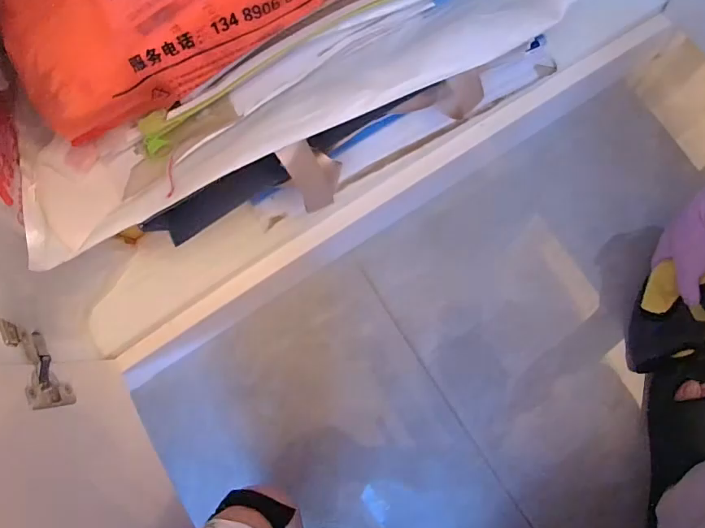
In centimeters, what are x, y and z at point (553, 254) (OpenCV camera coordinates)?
(23.2, -0.7, 54.6)

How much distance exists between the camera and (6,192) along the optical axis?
1.015ft

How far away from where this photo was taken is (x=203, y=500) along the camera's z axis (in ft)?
1.817

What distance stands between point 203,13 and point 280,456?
48.2 centimetres

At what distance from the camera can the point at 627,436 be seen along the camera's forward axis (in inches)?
19.35

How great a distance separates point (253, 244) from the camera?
1.531 feet

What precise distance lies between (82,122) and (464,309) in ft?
1.397

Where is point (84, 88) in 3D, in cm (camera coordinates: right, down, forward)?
(-16.5, -10.2, 26.0)

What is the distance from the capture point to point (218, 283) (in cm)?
47.9

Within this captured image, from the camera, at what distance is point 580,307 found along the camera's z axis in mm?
523

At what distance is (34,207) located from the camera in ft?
1.117

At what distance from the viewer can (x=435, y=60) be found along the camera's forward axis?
33.8 centimetres

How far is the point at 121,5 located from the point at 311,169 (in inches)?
7.59

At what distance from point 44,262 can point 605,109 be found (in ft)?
2.014

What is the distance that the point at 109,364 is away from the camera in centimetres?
49.5

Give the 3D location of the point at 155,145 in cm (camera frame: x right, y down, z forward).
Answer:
(-13.8, -7.9, 32.2)

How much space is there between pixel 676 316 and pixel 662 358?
5.1cm
